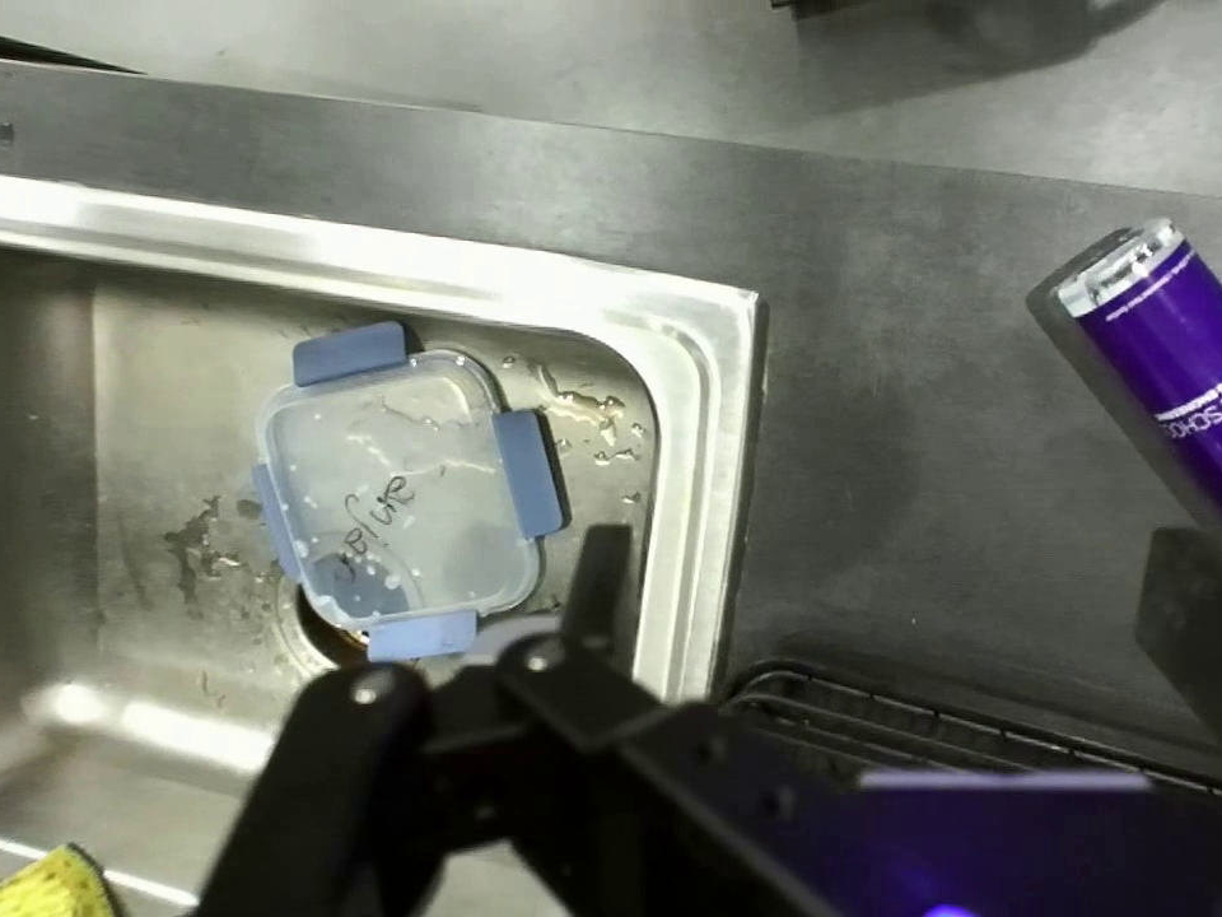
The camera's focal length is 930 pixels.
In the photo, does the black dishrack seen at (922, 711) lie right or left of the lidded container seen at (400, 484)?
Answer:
right
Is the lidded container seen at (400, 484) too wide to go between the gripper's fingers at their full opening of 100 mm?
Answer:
yes
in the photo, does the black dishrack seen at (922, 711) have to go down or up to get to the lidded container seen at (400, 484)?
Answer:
up
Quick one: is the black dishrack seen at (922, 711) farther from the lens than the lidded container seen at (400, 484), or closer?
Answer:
closer
